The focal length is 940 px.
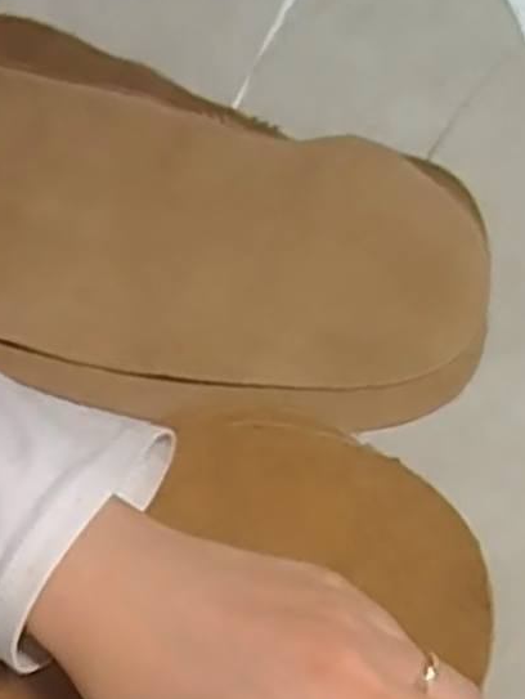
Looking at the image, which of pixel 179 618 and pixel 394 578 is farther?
pixel 394 578

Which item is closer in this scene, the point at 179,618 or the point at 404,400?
the point at 179,618

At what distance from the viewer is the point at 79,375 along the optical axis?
0.338 meters

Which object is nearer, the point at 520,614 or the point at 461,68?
the point at 520,614

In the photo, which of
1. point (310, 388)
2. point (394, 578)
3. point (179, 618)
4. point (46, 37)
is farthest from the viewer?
point (46, 37)

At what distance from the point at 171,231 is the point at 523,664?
7.61 inches

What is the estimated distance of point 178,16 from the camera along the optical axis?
37.7 centimetres

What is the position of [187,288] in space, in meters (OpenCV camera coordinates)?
(-0.028, -0.022, 0.343)

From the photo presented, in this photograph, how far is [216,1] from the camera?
37.9 centimetres

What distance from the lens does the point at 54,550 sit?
248 millimetres

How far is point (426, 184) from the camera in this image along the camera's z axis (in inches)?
13.70

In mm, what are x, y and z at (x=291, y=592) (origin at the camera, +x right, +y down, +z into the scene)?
(8, 66, 252)

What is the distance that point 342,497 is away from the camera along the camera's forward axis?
31.6cm

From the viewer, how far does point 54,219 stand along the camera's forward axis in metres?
0.358

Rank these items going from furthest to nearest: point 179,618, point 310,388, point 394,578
point 310,388 > point 394,578 > point 179,618

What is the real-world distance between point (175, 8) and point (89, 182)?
3.10 inches

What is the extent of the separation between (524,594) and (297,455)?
0.284 ft

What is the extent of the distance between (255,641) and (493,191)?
20.4cm

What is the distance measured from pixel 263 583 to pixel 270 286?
0.122 meters

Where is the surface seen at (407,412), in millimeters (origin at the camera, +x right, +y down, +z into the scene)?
(51, 23, 336)

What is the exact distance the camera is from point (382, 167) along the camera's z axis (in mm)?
347

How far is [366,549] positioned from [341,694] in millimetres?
82

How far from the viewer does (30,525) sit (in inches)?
9.90
